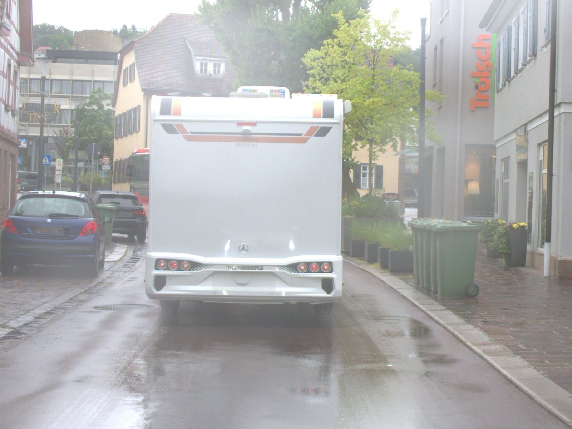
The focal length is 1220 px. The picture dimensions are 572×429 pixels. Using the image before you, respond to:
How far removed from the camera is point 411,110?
3073 centimetres

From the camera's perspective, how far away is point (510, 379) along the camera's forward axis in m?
10.1

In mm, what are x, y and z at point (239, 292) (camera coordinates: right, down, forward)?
(-515, 855, 13531)

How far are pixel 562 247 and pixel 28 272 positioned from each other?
951 centimetres

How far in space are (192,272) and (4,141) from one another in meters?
22.9

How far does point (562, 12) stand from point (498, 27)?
10.1m

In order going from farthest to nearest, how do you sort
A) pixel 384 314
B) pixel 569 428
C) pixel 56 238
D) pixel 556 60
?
pixel 556 60
pixel 56 238
pixel 384 314
pixel 569 428

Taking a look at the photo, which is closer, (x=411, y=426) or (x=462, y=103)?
(x=411, y=426)

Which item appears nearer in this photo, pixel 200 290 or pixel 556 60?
pixel 200 290

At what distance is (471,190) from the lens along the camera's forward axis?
3825cm

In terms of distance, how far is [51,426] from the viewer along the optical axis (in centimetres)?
793

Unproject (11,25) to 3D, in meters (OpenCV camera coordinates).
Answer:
(-7.53, -5.15, 33.61)

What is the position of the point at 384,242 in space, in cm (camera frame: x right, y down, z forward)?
(217, 62, 2688)

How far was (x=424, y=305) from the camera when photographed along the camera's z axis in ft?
54.9

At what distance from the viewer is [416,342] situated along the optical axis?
41.5ft

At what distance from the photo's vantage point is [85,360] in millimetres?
11079

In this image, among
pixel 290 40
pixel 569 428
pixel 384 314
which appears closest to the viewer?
pixel 569 428

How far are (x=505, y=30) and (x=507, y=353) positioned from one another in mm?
22986

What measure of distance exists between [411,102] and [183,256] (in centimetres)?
1798

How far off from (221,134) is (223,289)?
1.71 m

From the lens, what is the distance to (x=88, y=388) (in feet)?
30.9

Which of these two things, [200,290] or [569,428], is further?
[200,290]

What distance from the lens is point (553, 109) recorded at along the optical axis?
23827 millimetres
